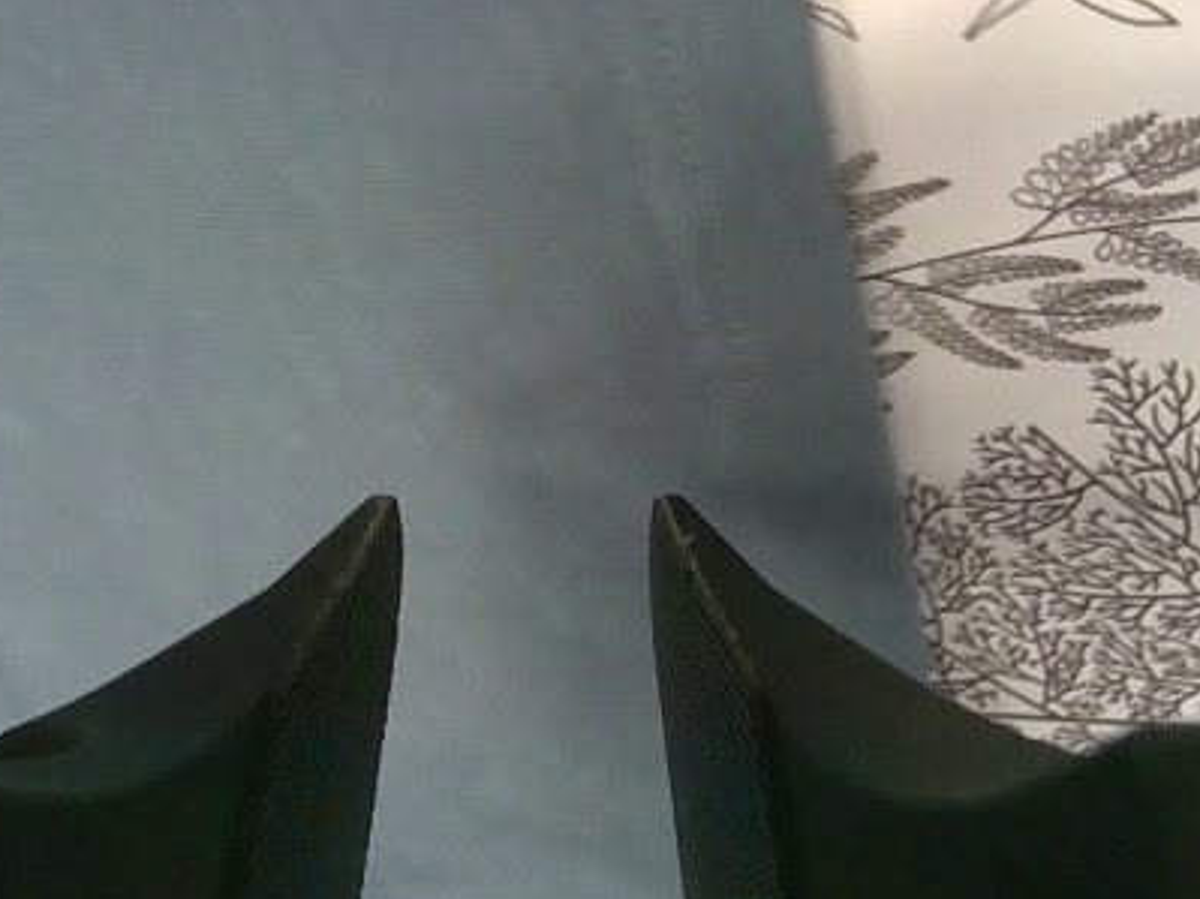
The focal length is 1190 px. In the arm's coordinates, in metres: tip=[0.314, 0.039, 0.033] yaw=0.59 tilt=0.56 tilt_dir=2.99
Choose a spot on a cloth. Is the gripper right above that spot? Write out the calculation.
Cloth: at (236, 151)
Spot straight below the gripper: (587, 439)
Error right in the image ≈ -0.054 m
Error up in the image ≈ 0.035 m
Image right, in the arm's axes = (cos(yaw), sin(yaw)) = (cos(0.59), sin(0.59)) = (0.831, 0.556)
Image up, in the arm's axes = (-sin(yaw), cos(yaw)) = (-0.556, 0.831)
Move = error right · image right + error up · image up = -0.054 · (0.831, 0.556) + 0.035 · (-0.556, 0.831) = (-0.064, -0.001) m
Goal = tip + move = (0.314, 0.039) + (-0.064, -0.001) = (0.250, 0.038) m
Distance to move = √((-0.064)² + (-0.001)²) = 0.064 m
Lined up (within 0.02 m)? 0.064 ≥ 0.02, so no
